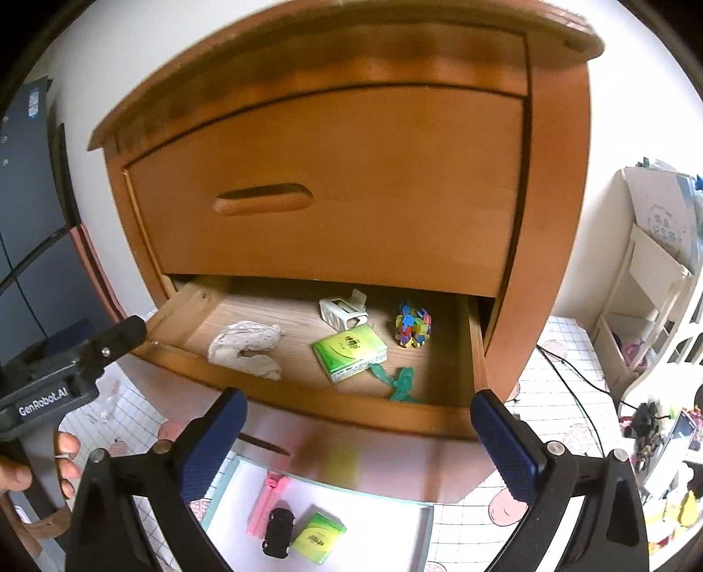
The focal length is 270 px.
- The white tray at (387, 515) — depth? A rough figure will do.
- Approx. 28 centimeters
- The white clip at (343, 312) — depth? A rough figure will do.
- Approx. 30 centimeters
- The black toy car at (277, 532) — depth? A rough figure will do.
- Approx. 25 centimeters
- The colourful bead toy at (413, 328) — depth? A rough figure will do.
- Approx. 27 centimeters
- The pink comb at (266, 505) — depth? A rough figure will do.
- Approx. 28 centimeters
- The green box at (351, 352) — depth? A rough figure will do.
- Approx. 26 centimeters
